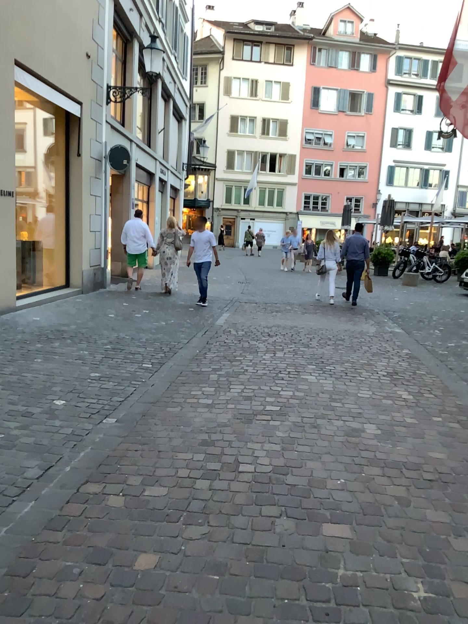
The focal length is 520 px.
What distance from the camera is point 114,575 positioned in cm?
200

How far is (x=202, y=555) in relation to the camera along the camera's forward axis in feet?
6.98

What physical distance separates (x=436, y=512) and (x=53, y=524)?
181cm

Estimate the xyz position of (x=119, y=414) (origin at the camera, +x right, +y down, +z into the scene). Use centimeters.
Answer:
(-83, 80, 380)

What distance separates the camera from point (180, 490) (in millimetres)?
2670

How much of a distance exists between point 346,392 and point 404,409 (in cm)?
53

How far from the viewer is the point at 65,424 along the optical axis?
139 inches

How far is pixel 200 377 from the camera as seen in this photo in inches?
186

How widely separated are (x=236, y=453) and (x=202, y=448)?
221mm

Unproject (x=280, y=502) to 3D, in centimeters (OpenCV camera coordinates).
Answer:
(23, 97, 257)

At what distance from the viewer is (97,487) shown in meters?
2.69

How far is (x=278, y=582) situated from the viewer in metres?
1.97

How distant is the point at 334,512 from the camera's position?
8.20ft

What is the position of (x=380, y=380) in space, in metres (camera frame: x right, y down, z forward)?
(1.38, 0.70, 4.88)

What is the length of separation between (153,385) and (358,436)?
1.84 metres

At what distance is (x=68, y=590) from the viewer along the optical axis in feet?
6.23

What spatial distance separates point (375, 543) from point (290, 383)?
2428 millimetres
